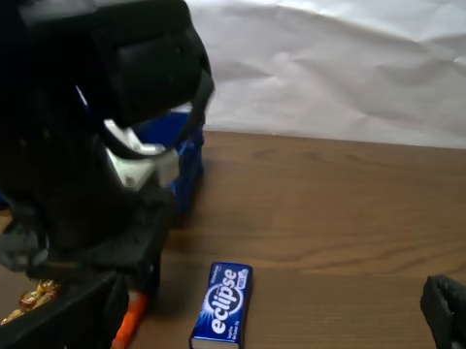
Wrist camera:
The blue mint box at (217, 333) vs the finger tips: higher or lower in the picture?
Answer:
In the picture, the blue mint box at (217, 333) appears lower than the finger tips.
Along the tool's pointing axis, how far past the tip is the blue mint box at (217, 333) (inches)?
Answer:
Looks like 3.0 inches.
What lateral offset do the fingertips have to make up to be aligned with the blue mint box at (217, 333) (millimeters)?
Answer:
My estimate is 45 millimeters left.
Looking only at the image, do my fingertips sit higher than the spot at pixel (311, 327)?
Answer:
Yes.
